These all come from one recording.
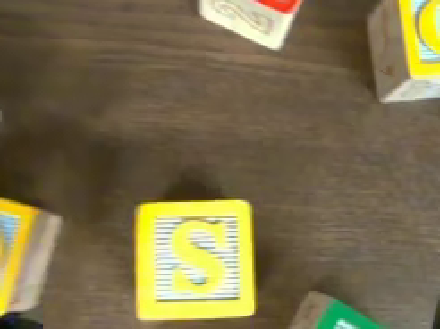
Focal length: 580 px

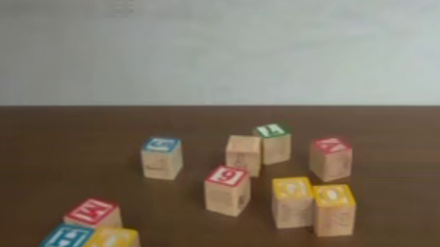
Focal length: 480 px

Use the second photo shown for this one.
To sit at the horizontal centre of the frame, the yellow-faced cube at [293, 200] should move left.
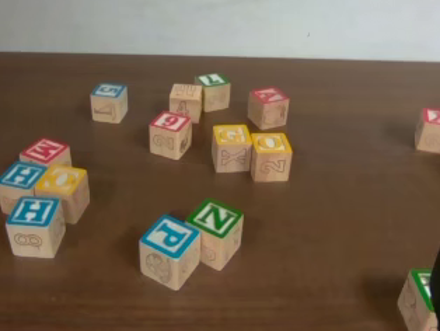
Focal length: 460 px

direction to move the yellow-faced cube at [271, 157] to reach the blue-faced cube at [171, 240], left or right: left
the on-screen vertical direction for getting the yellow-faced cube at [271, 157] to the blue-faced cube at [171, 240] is down
